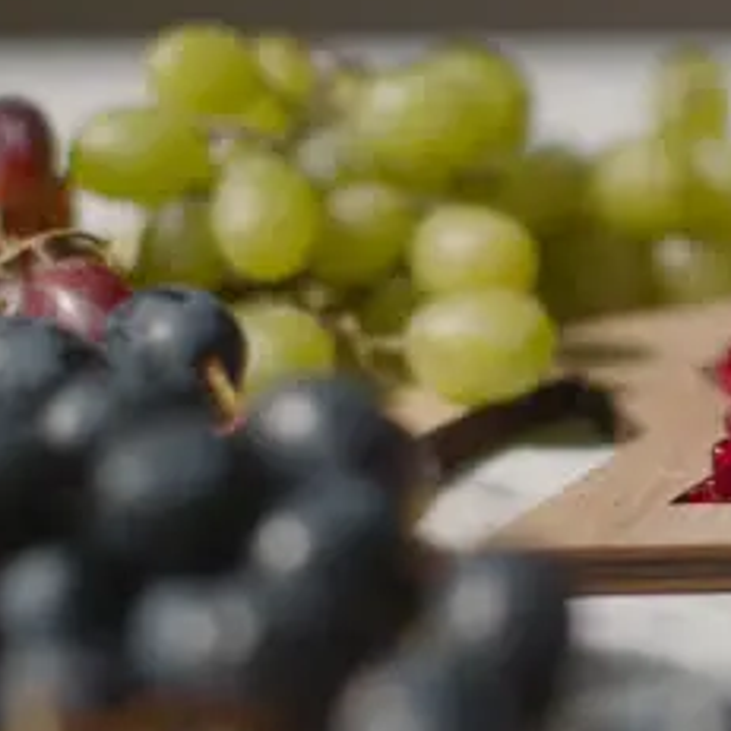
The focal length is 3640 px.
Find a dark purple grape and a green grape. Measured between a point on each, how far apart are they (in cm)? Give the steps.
Dark purple grape: at (242, 650), depth ≈ 36.8 cm
Green grape: at (431, 121), depth ≈ 54.8 cm
Difference in the image plane ≈ 6.6 cm
Depth difference = 54.8 - 36.8 = 18.0 cm
Total distance = sqrt(difference in the image plane^2 + depth difference^2) = sqrt(6.6^2 + 18.0^2) = 19.2 cm
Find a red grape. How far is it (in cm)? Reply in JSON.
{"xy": [68, 295], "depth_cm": 47.9}
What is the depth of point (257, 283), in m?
0.532
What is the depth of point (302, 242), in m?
0.522
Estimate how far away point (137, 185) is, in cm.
52.4
